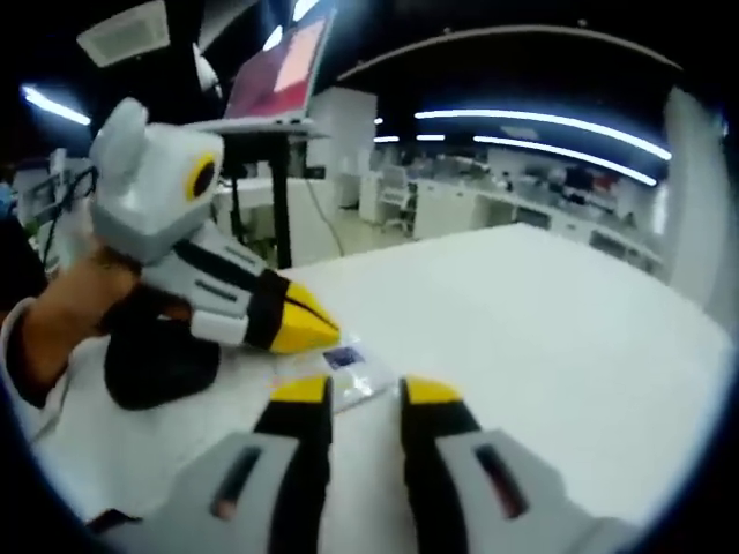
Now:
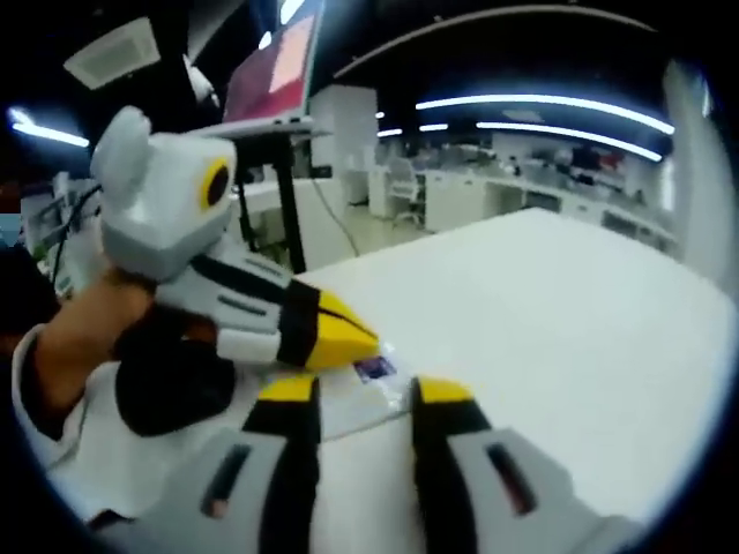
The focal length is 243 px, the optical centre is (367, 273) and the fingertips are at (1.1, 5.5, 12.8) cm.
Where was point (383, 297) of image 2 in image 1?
[366, 294]
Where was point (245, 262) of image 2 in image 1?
[224, 250]
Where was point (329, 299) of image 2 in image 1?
[297, 290]
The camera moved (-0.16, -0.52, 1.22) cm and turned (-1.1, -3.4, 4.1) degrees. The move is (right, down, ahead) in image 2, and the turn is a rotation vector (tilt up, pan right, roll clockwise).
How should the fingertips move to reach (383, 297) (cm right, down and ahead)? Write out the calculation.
In image 1: (366, 294)
Lens distortion: small
With the camera's turn undone = (366, 294) rotated by (1.1, 3.4, -4.1) degrees = (382, 289)
Disparity in y = 289 - 297 = -8 px, too small to triangulate
Depth ≈ 22.7 cm
Right of the camera = (x - centre x) * depth / focal length = (383 - 367) * 22.7 / 243 = 1.5 cm
Down from the camera = (y - centre y) * depth / focal length = (297 - 273) * 22.7 / 243 = 2.2 cm
From the fingertips = (right, down, depth) - fingertips = (1.5, 2.2, 22.7) - (1.1, 5.5, 12.8) = (0.4, -3.3, 9.9) cm
Between the fingers? no
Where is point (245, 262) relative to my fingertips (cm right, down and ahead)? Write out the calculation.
In image 1: (224, 250)
Lens distortion: too large to triangulate
Depth ≈ 14.4 cm
Right of the camera ≈ -8.0 cm
Down from the camera ≈ -0.7 cm
From the fingertips = (right, down, depth) - fingertips = (-8.0, -0.7, 14.4) - (1.1, 5.5, 12.8) = (-9.1, -6.2, 1.6) cm
Between the fingers? no
